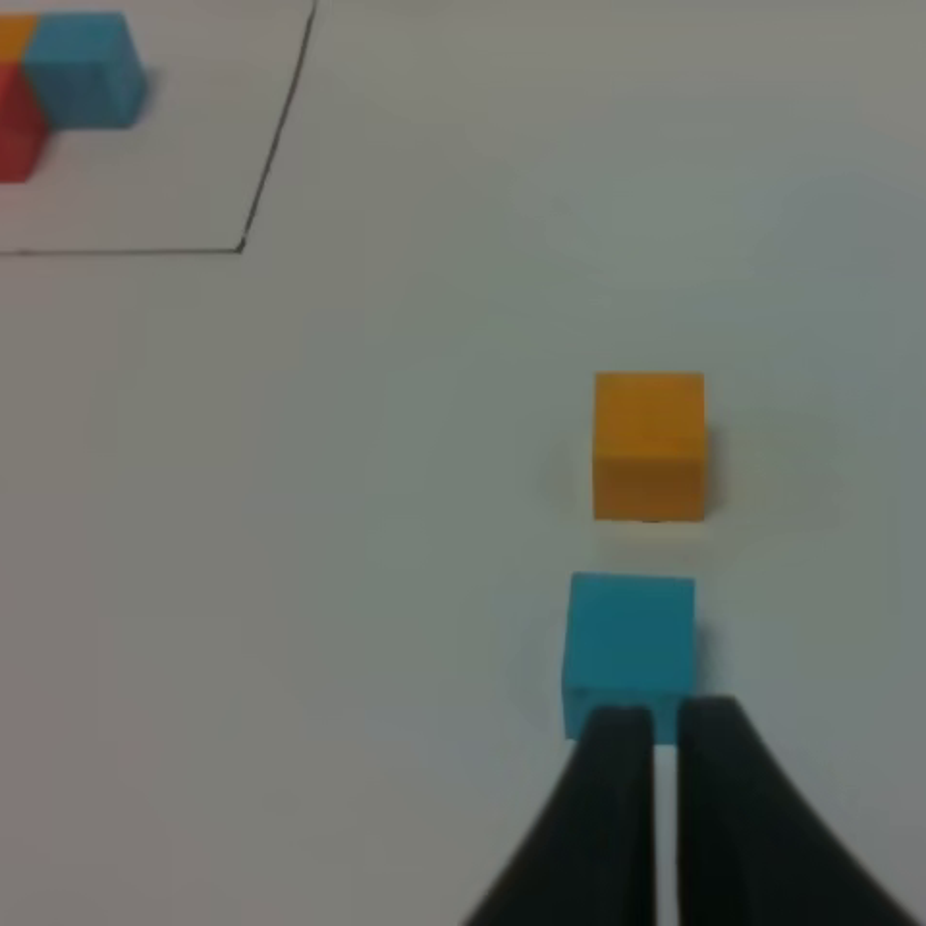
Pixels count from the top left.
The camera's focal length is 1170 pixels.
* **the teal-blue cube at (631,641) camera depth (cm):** 37.0
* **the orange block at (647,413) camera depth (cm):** 42.5
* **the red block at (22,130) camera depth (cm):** 55.6
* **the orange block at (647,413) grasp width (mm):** 39
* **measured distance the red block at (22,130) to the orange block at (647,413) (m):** 0.347
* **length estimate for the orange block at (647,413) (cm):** 5.5
